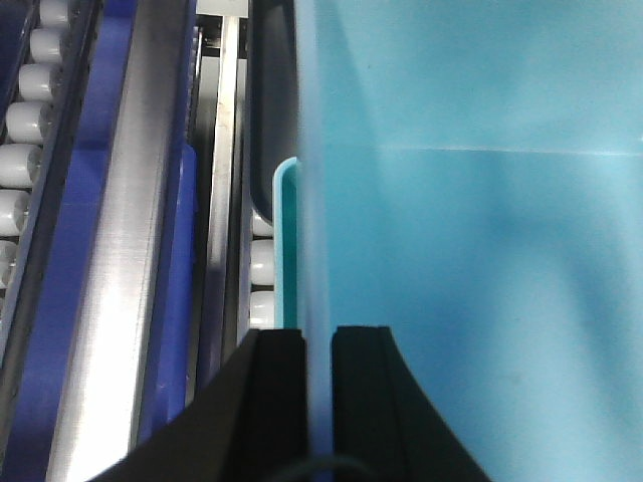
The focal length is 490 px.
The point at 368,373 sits 9.1 centimeters from the camera.
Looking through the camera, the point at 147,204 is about 29.1 centimeters away.
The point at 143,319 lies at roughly 26.3 centimeters from the camera.
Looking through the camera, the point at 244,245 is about 34.2 centimeters away.
